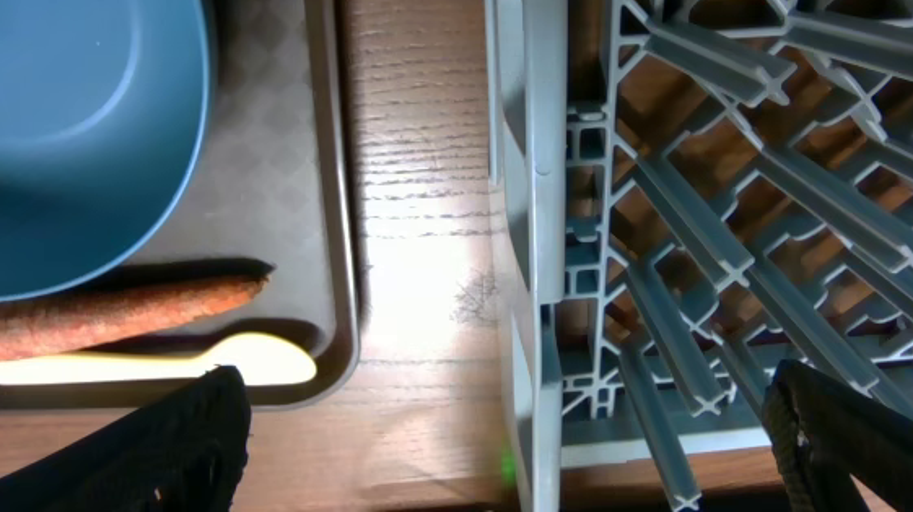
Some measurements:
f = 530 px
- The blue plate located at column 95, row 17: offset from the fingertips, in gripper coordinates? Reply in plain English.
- The TCP reaches the blue plate located at column 95, row 17 after a tool-frame translation of 5.6 in left, 2.3 in up and 5.0 in forward.
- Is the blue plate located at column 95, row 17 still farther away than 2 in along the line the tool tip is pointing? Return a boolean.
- True
